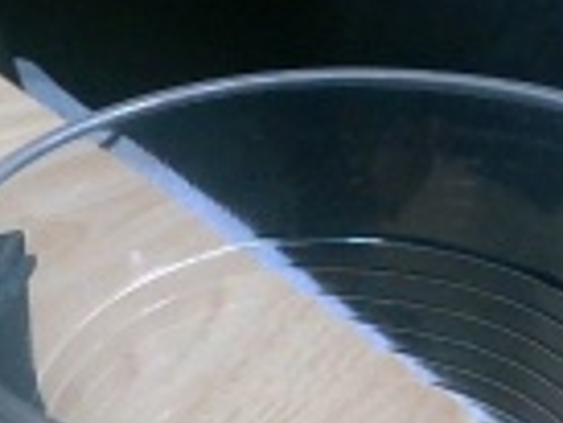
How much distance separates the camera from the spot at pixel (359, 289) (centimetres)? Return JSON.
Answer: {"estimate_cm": 15.2}
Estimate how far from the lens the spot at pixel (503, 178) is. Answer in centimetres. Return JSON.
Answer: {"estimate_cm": 12.5}
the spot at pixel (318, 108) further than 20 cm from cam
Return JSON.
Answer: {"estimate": false}
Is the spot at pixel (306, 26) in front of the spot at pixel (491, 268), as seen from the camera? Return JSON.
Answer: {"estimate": false}
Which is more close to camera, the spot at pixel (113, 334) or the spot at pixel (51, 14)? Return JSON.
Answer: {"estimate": "spot at pixel (113, 334)"}
